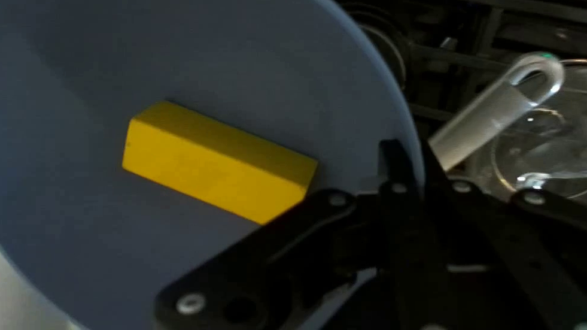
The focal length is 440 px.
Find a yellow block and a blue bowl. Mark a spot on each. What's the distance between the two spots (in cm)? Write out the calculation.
Yellow block: at (218, 163), depth ~ 20.4 cm
Blue bowl: at (197, 60), depth ~ 20.5 cm
Gap in the image plane ~ 4.9 cm
Depth gap = 20.5 - 20.4 = 0.1 cm
Total distance = sqrt(gap in the image plane**2 + depth gap**2) = sqrt(4.9**2 + 0.1**2) = 4.9 cm
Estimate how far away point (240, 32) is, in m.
0.184
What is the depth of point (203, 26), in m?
0.183
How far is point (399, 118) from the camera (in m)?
0.150
